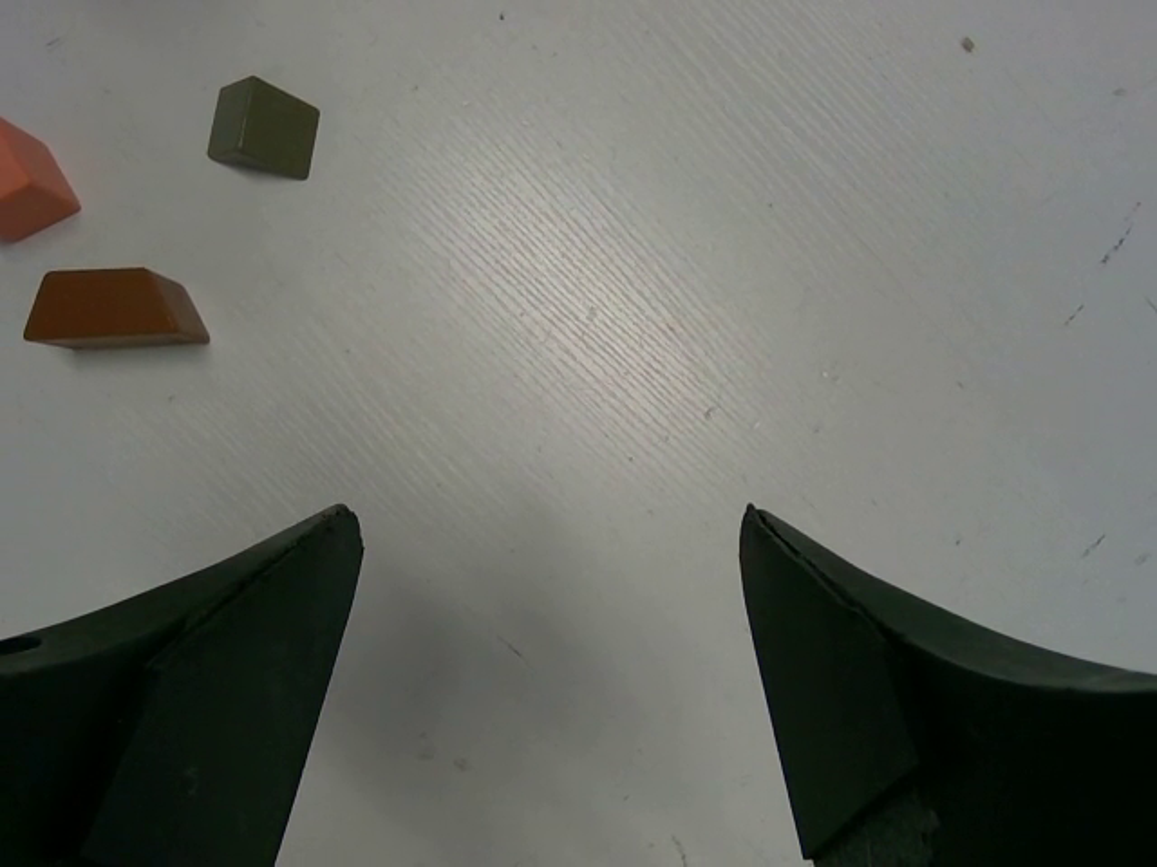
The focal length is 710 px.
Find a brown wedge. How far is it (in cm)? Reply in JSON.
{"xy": [114, 309], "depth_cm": 25.0}
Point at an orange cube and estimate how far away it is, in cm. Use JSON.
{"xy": [28, 181], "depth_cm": 24.9}
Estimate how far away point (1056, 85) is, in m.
0.309
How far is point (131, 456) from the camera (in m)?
0.281
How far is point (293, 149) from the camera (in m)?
0.278
